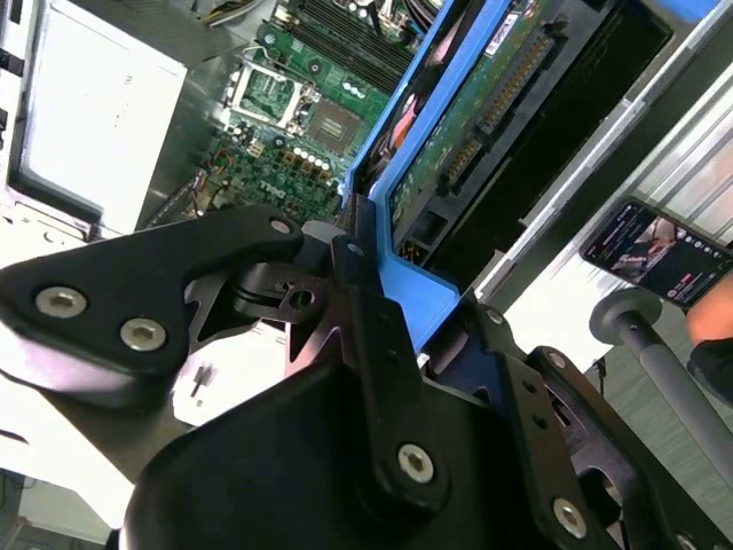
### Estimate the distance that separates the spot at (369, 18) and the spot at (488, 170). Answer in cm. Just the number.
30.0

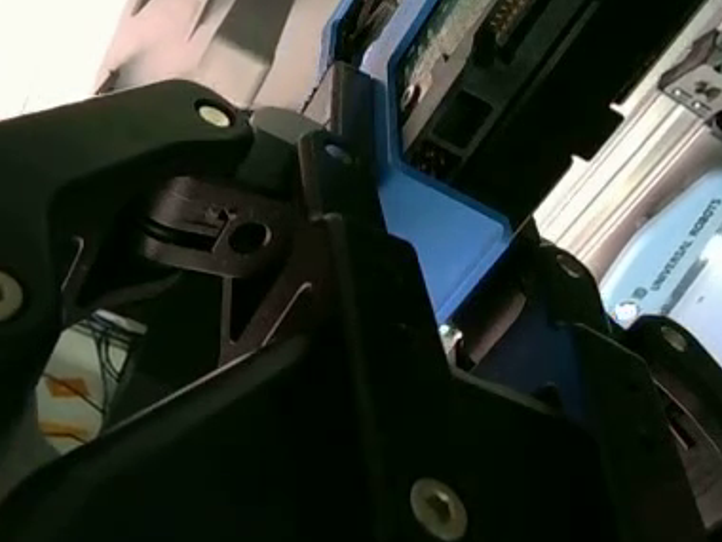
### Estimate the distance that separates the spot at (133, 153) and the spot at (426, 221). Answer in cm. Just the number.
5.3

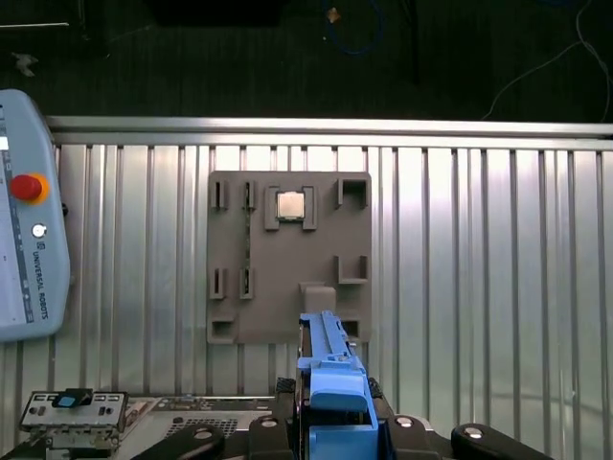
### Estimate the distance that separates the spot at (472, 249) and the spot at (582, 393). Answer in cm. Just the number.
23.8

